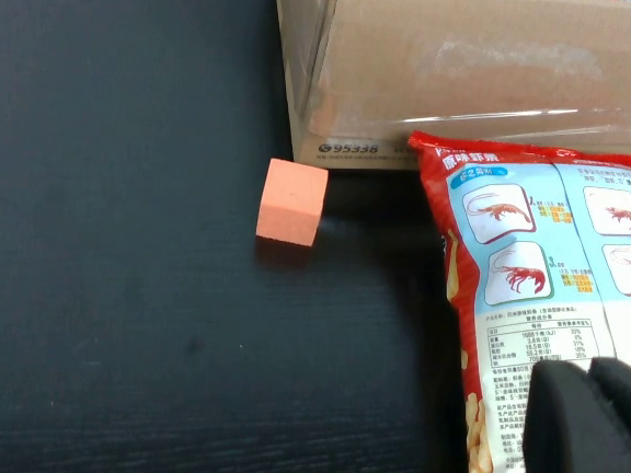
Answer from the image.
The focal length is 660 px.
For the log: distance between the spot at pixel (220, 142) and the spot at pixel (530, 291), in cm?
Roughly 23.3 cm.
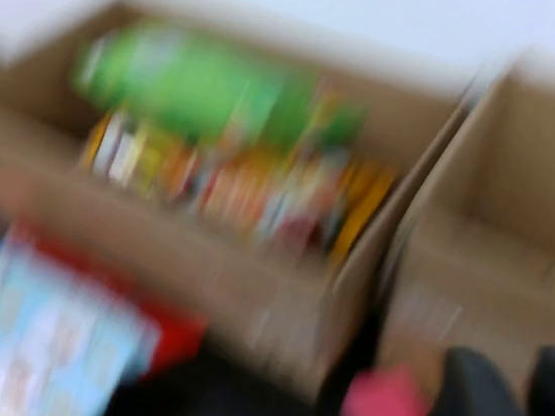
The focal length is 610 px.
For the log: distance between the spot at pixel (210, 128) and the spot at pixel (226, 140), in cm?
Roughly 1.5 cm.
